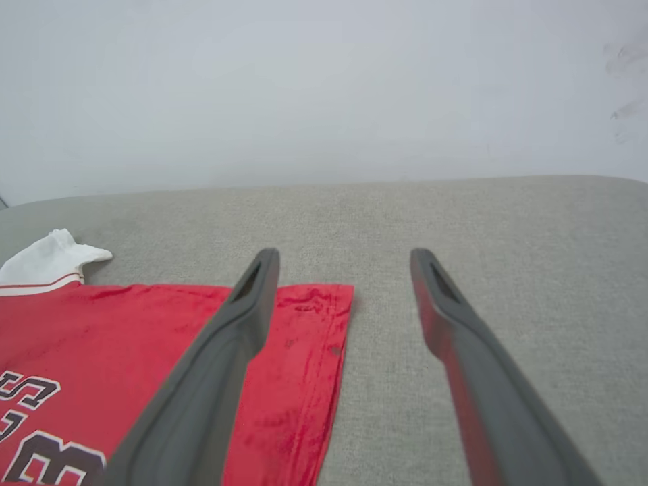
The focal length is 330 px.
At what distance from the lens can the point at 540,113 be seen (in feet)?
1.679

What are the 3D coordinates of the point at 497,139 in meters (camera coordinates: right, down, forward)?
(0.299, -0.180, 0.551)

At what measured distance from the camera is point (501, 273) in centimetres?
28.3

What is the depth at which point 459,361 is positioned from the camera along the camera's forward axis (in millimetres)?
70

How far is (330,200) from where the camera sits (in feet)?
1.401

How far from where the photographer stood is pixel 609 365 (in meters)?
0.210

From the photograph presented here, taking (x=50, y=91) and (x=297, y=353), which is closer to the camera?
(x=297, y=353)

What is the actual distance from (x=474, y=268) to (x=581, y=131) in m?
0.420

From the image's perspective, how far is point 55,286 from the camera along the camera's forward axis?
0.346 metres

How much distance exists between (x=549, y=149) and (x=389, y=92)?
0.294 meters

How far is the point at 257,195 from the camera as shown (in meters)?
0.475

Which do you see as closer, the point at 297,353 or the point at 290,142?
the point at 297,353

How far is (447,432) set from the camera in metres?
0.198

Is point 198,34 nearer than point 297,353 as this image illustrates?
No

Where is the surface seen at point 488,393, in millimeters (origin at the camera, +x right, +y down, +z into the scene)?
(32, 29, 62)

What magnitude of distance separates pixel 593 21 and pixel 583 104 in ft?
0.387

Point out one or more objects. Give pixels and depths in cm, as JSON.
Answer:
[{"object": "garment", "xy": [133, 337], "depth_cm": 28.7}]

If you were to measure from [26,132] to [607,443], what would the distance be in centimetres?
107.0
